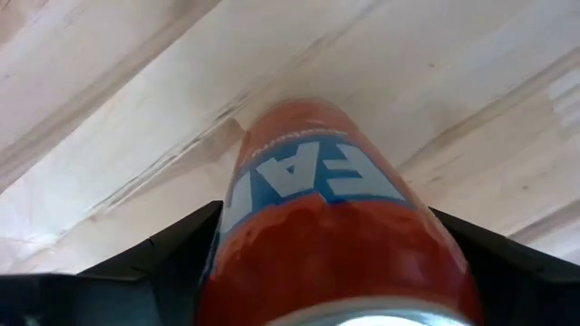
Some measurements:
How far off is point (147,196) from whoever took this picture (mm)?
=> Roughly 170 millimeters.
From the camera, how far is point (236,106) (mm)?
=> Roughly 152 millimeters.
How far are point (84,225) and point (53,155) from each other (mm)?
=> Roughly 45 millimeters.
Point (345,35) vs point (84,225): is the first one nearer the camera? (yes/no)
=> Yes.
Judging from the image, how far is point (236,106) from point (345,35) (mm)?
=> Roughly 65 millimeters.
